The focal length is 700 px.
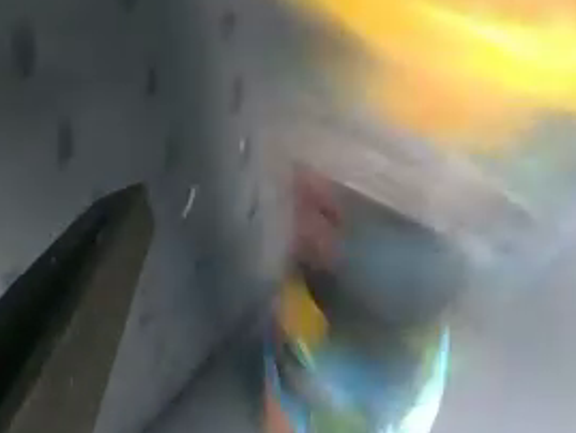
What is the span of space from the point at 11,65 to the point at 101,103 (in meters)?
0.03

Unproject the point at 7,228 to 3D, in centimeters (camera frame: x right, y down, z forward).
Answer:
(-5.6, 0.3, 15.0)

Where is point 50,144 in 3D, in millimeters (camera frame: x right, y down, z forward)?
(-47, -14, 148)

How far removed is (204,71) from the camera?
176mm

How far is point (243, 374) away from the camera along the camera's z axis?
25.7cm

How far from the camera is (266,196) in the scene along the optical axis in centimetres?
23.5

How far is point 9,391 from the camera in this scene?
8.6 cm

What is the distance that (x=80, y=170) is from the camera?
0.16 meters

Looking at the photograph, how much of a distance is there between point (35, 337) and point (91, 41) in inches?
2.69

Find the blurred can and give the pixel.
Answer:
(388, 344)

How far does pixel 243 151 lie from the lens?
208mm

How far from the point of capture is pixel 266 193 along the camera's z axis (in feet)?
0.77

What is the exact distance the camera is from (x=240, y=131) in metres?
0.20
